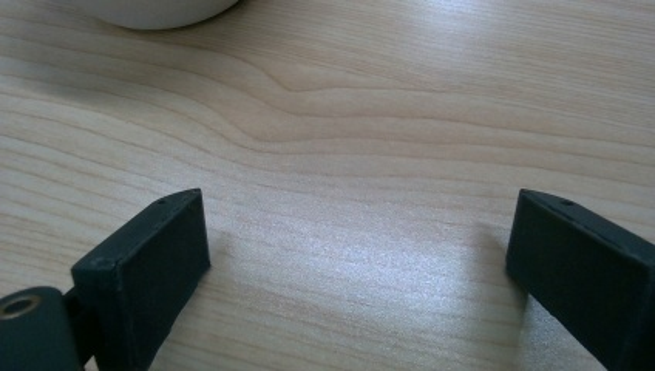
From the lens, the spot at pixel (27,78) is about 0.133 m away.
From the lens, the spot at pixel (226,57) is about 0.138 m away.
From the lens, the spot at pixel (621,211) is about 0.107 m away.
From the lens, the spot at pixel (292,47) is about 0.140 m away.
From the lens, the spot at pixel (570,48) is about 0.140 m away.
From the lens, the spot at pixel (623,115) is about 0.124 m away.
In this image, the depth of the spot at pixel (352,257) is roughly 0.100 m.
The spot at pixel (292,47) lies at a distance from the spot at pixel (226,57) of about 0.028 m.
